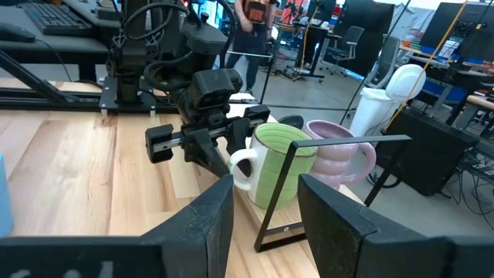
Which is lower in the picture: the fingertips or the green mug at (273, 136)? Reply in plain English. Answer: In the picture, the fingertips appear lower than the green mug at (273, 136).
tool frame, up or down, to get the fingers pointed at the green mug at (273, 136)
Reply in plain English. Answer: In the gripper frame, pointing straight at the green mug at (273, 136) requires the gripper to move down.
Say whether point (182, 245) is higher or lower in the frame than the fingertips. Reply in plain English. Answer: In the frame, point (182, 245) appears lower than the fingertips.
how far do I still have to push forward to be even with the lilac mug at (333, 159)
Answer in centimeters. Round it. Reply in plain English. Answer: Along the tool axis, the lilac mug at (333, 159) sits beyond the tool tip by 22 centimeters.
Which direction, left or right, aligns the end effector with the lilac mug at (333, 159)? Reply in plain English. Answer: The lilac mug at (333, 159) lies to the gripper's right.
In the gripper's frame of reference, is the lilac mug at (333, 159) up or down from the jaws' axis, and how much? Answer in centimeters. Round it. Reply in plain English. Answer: For the arm to point straight at the lilac mug at (333, 159), its up/down shift in the gripper frame is 9 centimeters down.
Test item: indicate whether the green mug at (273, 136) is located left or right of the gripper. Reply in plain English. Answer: Measured against the claw, the green mug at (273, 136) lies right.
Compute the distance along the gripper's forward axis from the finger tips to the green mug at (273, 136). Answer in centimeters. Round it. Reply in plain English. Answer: The axial distance from the jaws to the green mug at (273, 136) is 24 centimeters.
